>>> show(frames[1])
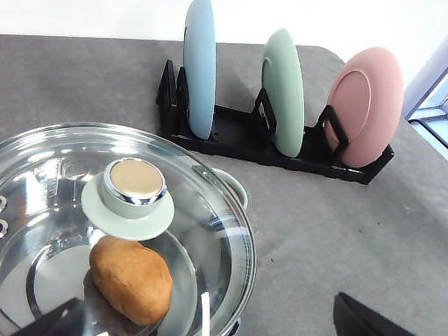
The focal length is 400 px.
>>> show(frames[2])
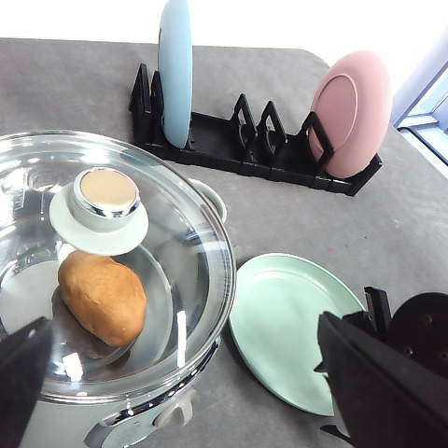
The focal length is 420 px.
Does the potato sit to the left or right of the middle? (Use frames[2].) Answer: Left
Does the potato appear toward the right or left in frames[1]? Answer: Left
